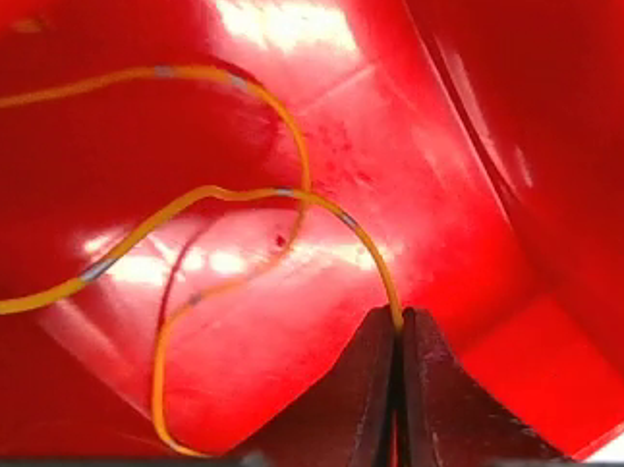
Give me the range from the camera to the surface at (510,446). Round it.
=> 0.08 m, roughly.
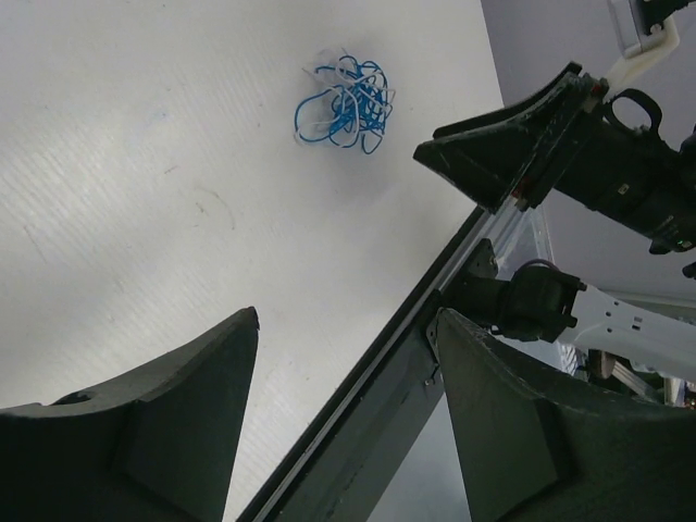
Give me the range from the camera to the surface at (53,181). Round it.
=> 0.25 m, roughly.
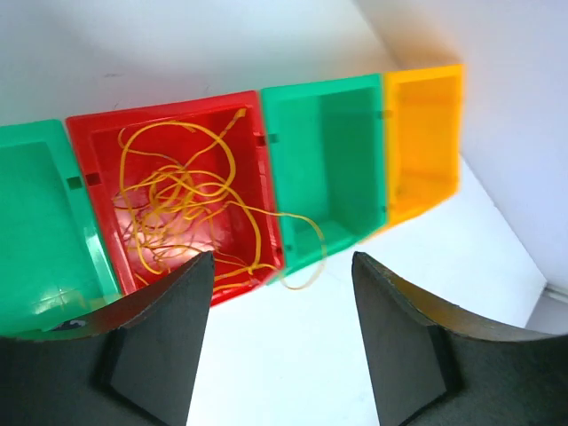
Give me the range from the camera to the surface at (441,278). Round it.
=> 0.57 m, roughly.
